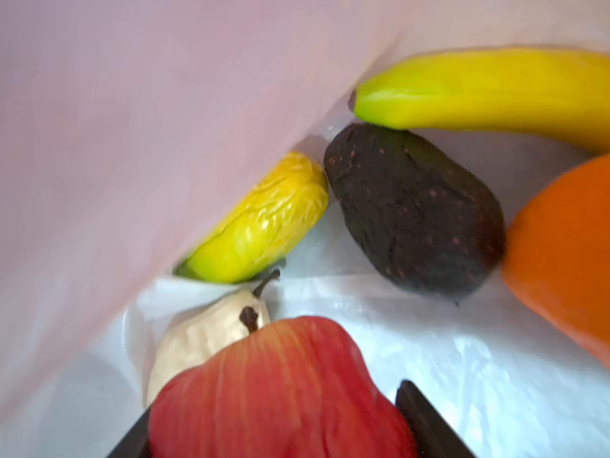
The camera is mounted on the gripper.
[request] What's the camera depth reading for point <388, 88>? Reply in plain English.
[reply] Maybe 147 millimetres.
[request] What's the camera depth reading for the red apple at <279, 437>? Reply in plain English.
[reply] Maybe 64 millimetres.
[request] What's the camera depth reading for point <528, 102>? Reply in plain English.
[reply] Maybe 129 millimetres.
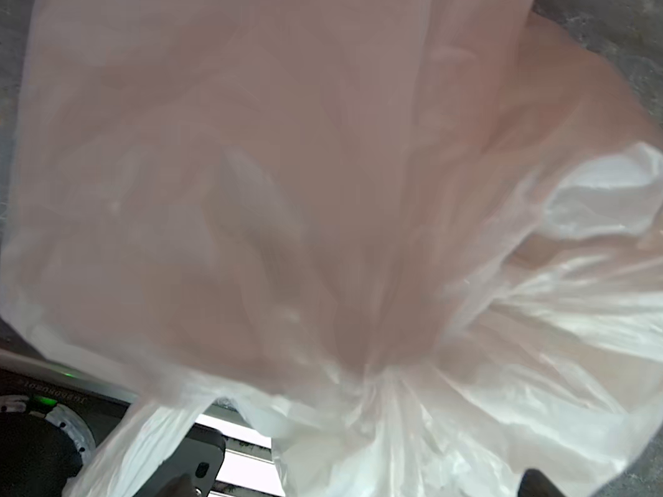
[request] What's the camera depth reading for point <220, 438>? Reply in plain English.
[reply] Maybe 259 millimetres.
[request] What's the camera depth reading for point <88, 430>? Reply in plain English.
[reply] Maybe 237 millimetres.
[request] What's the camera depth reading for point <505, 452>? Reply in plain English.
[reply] Maybe 118 millimetres.
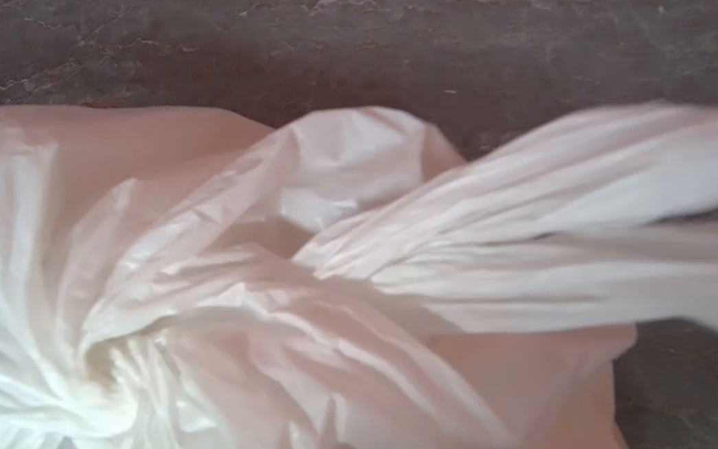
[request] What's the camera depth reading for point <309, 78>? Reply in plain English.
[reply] Maybe 293 millimetres.
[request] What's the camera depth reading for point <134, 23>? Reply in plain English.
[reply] Maybe 317 millimetres.
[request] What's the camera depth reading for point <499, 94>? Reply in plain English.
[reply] Maybe 281 millimetres.
